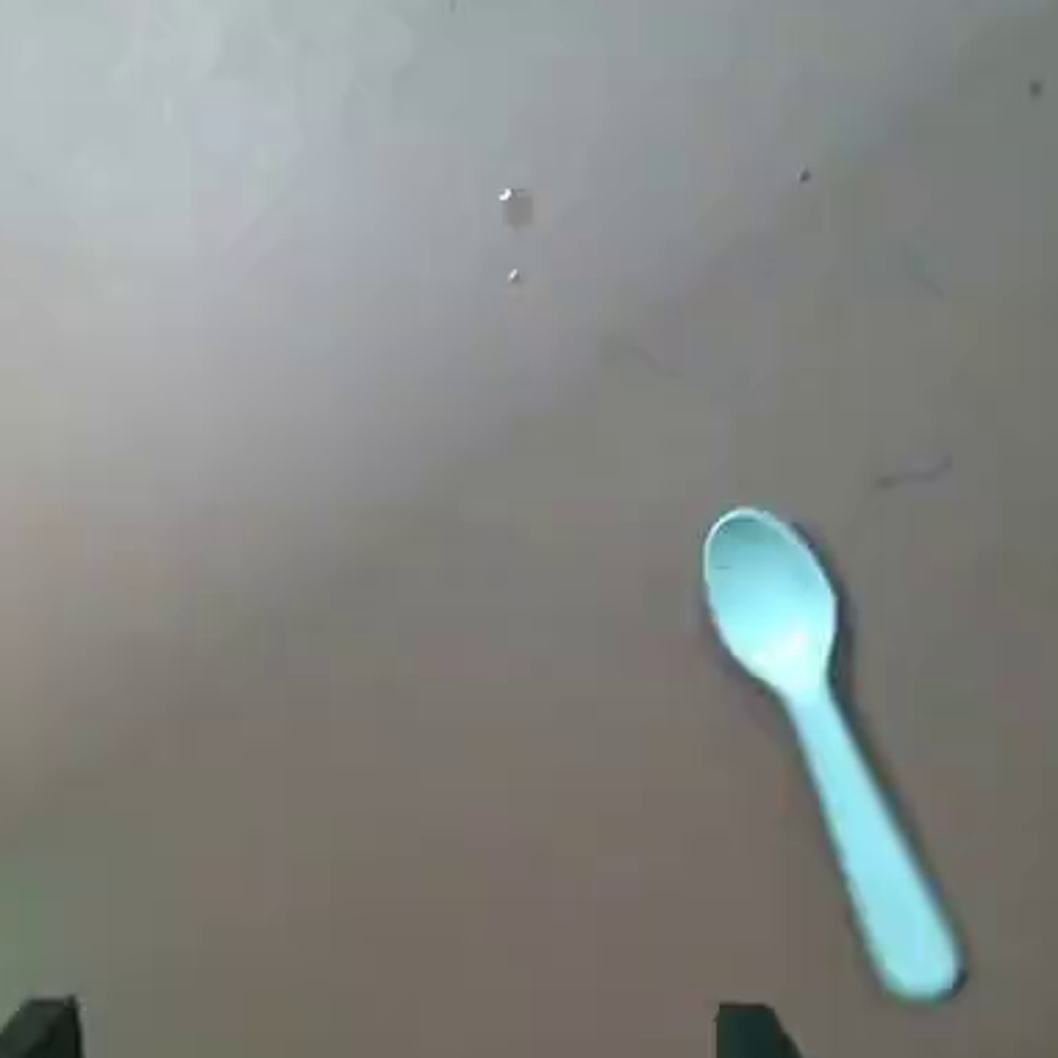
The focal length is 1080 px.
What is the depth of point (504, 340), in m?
0.33
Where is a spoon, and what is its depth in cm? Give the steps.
Position in the image: (770, 592)
Opposite edges: (731, 515), (954, 990)
Size in pixels = sqrt((954 - 731)**2 + (990 - 515)**2) = 525 px
True size ~ 15.7 cm
Distance = focal length * true size / size in pixels = 1080 * 15.7 / 525 = 32.3 cm
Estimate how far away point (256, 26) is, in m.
0.33
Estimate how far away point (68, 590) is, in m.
0.41
